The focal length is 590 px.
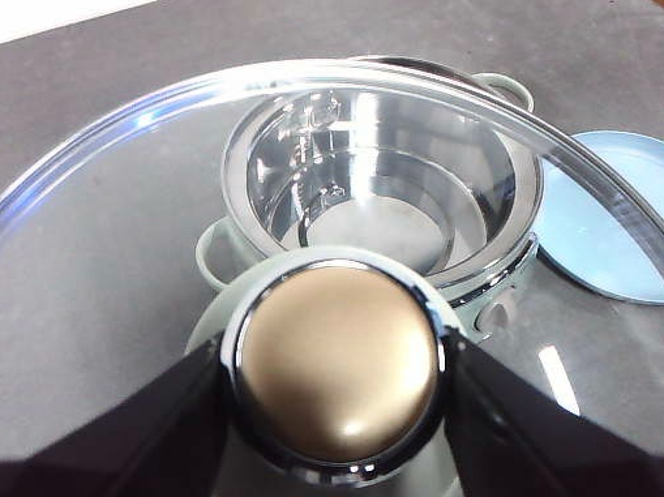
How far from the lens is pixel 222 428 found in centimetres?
11.6

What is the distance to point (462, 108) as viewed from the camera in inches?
7.80

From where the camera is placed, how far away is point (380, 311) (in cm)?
11.0

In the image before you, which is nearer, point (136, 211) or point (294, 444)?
point (294, 444)

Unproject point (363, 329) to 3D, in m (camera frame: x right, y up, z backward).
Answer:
(0.006, -0.015, -0.108)

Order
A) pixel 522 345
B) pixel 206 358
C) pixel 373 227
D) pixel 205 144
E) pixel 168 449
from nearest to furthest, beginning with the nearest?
pixel 168 449, pixel 206 358, pixel 522 345, pixel 373 227, pixel 205 144

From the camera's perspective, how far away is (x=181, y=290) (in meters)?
0.534

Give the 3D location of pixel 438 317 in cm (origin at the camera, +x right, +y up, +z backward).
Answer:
(2.0, -1.3, -11.4)

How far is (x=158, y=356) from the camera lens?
497mm

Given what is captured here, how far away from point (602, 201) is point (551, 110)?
1.724ft

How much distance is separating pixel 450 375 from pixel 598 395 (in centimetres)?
41.2

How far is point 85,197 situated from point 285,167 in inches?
9.52

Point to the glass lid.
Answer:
[105, 189]

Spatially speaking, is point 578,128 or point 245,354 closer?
point 245,354

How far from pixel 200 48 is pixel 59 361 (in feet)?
1.391

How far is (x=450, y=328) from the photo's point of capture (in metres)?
0.118

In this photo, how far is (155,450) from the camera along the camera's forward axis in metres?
0.086

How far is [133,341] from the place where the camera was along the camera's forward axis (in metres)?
0.506
